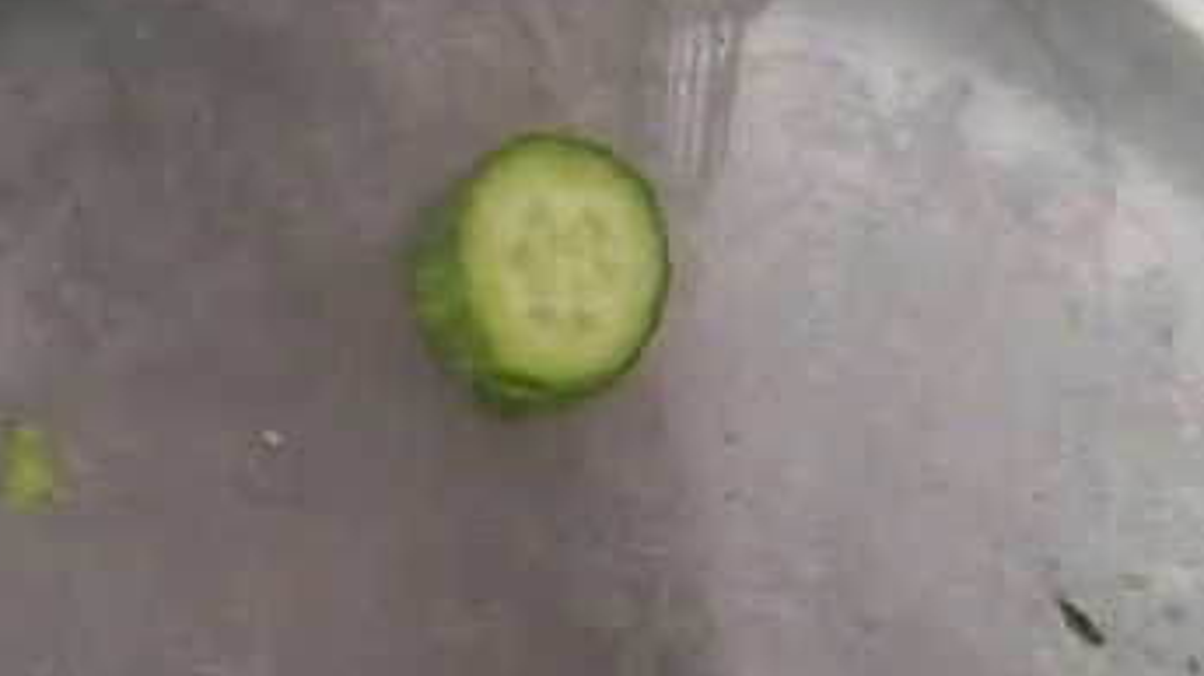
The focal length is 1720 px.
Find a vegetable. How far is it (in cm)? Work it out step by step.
Location: (544, 257)
Edge pixels: (458, 185), (631, 359)
Span in pixels = sqrt((631 - 458)^2 + (359 - 185)^2) = 245 px
Real span ≈ 2.4 cm
Distance = focal length * real span / span in pixels = 1720 * 2.4 / 245 = 16.8 cm
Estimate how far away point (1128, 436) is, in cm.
18.8
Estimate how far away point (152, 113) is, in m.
0.168
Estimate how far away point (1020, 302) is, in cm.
18.9
